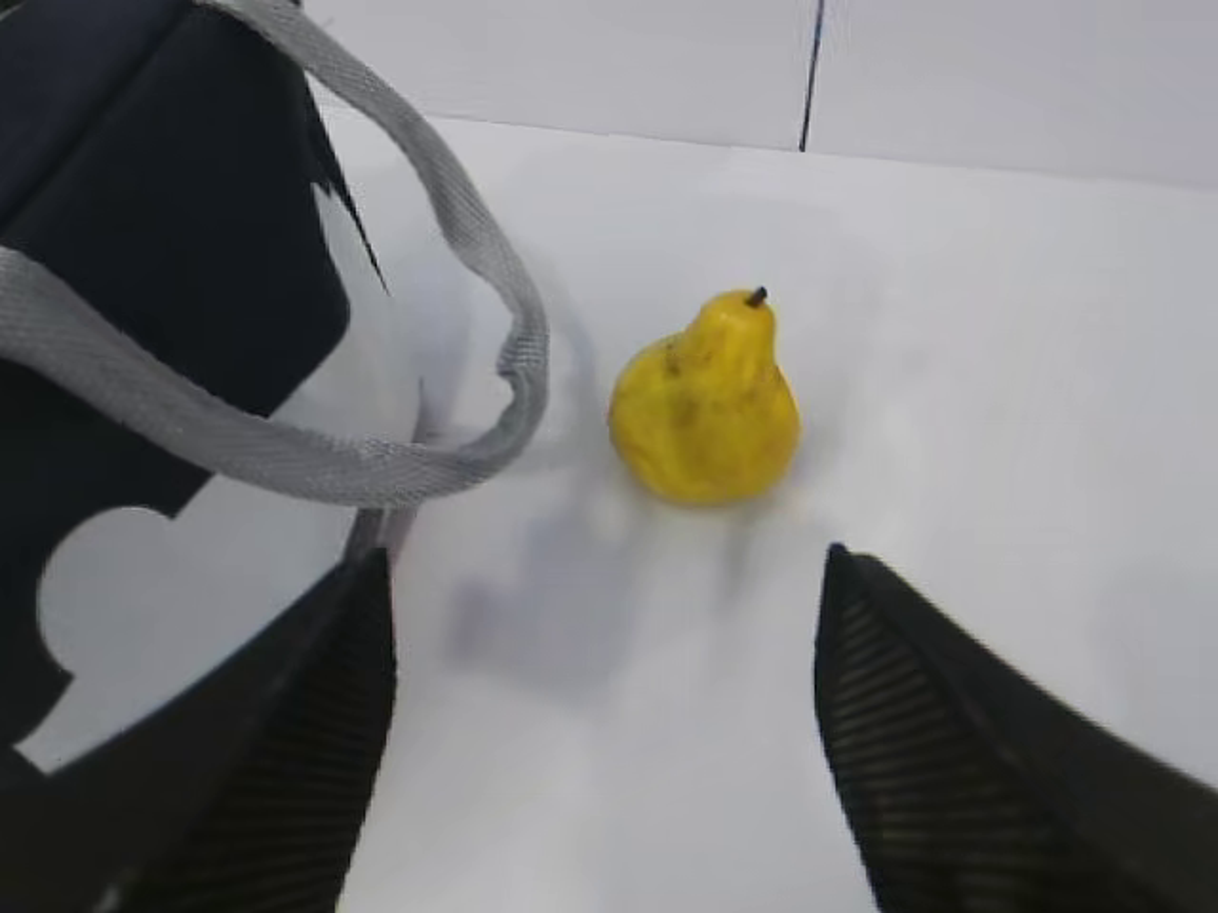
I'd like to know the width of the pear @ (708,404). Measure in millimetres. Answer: Approximately 70 mm
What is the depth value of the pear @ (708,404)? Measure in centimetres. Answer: Approximately 33.7 cm
